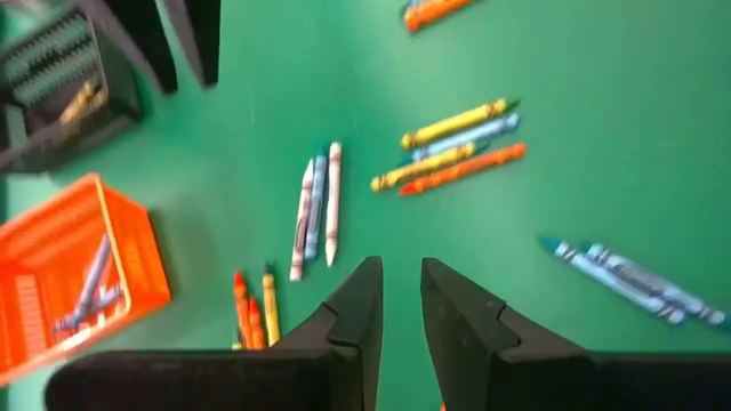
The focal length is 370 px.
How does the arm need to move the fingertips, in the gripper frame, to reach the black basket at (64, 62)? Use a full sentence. Measured from the fingertips in the gripper frame, the black basket at (64, 62) lies 31 centimetres to the left, 7 centimetres up and 29 centimetres forward.
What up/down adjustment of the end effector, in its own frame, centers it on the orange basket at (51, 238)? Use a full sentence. In the gripper's frame, the vertical correction needed to align with the orange basket at (51, 238) is 8 centimetres down.
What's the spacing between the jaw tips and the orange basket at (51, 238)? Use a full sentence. The separation between the fingertips and the orange basket at (51, 238) measures 35 centimetres.
